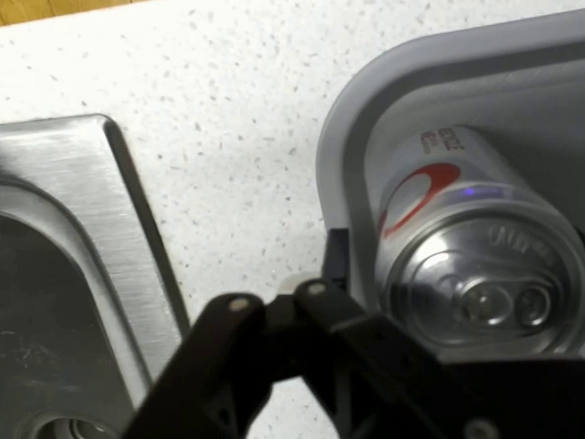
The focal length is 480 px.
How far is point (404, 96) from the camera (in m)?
0.21
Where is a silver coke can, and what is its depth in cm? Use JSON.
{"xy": [487, 283], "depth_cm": 12.6}
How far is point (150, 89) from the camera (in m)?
0.21
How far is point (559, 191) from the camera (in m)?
0.22
